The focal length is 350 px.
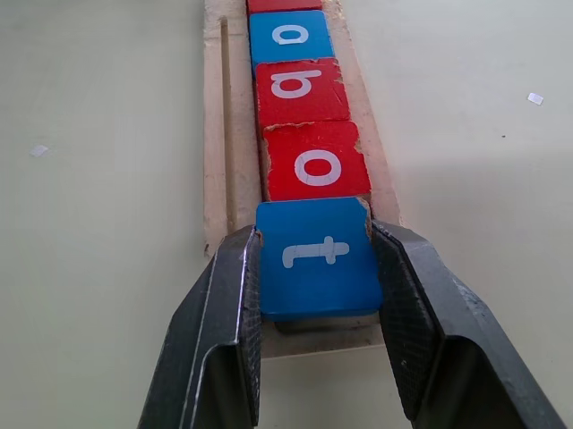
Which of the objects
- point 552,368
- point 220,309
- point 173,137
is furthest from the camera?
point 173,137

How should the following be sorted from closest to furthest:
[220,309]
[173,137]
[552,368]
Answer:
[220,309] < [552,368] < [173,137]

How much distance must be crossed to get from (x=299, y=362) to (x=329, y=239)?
0.032 m

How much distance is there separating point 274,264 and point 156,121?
0.074 metres

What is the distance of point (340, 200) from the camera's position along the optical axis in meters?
0.098

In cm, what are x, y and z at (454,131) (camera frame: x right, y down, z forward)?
(6.0, -2.9, 12.3)

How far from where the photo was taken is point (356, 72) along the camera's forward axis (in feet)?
0.432

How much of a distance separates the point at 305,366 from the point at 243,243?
0.114 ft

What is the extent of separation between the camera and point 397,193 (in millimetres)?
113

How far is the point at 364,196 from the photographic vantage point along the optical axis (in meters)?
0.106

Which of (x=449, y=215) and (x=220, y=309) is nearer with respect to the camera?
(x=220, y=309)

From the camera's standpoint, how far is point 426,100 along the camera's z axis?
0.423 feet

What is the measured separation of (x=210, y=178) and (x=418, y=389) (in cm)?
8.2

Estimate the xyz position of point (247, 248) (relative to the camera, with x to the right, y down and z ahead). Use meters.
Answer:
(-0.008, 0.008, 0.082)

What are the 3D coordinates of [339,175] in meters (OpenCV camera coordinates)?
(0.018, -0.012, 0.108)

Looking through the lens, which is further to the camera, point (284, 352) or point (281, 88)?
point (281, 88)

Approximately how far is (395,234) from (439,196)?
3.6 centimetres

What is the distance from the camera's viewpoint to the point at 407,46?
14.2cm

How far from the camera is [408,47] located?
5.56 inches

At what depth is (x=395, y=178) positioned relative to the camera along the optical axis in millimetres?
115

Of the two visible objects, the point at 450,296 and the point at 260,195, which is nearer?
the point at 450,296

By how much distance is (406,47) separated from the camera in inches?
5.56

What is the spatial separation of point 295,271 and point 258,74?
0.252 feet
